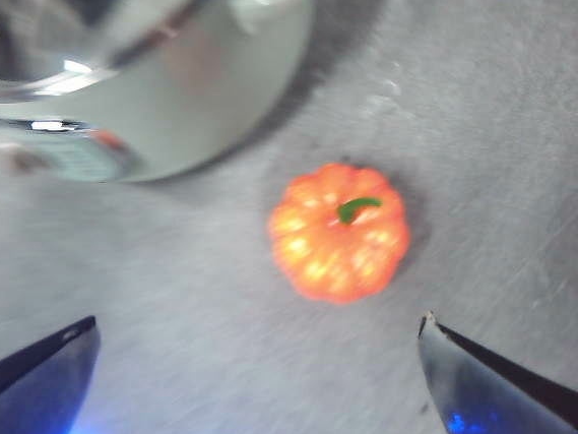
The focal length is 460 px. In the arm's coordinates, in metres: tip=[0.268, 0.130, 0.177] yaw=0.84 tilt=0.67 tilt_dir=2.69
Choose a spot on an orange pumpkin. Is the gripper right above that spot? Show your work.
Orange pumpkin: at (337, 227)
Going straight down, the gripper lands at: (314, 349)
Offset right in the picture ≈ 0.019 m
Offset up in the picture ≈ 0.068 m
Picture right, in the arm's axes = (cos(yaw), sin(yaw)) = (cos(0.84), sin(0.84)) = (0.667, 0.745)
Picture up, in the arm's axes = (-sin(yaw), cos(yaw)) = (-0.745, 0.667)
Move = offset right × picture right + offset up × picture up = 0.019 × (0.667, 0.745) + 0.068 × (-0.745, 0.667) = (-0.038, 0.060) m
Target = tip + move = (0.268, 0.130) + (-0.038, 0.060) = (0.230, 0.190) m
Length of the move = √((-0.038)² + 0.060²) = 0.071 m
Lined up (within 0.02 m)? 0.071 ≥ 0.02, so no
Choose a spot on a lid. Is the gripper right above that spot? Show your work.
Lid: at (3, 49)
Going straight down, the gripper lands at: (314, 349)
Offset right in the picture ≈ -0.205 m
Offset up in the picture ≈ 0.199 m
Picture right, in the arm's axes = (cos(yaw), sin(yaw)) = (cos(0.84), sin(0.84)) = (0.667, 0.745)
Picture up, in the arm's axes = (-sin(yaw), cos(yaw)) = (-0.745, 0.667)
Move = offset right × picture right + offset up × picture up = -0.205 × (0.667, 0.745) + 0.199 × (-0.745, 0.667) = (-0.285, -0.020) m
Target = tip + move = (0.268, 0.130) + (-0.285, -0.020) = (-0.017, 0.110) m
Length of the move = √((-0.285)² + (-0.020)²) = 0.286 m
Lined up (within 0.02 m)? 0.286 ≥ 0.02, so no
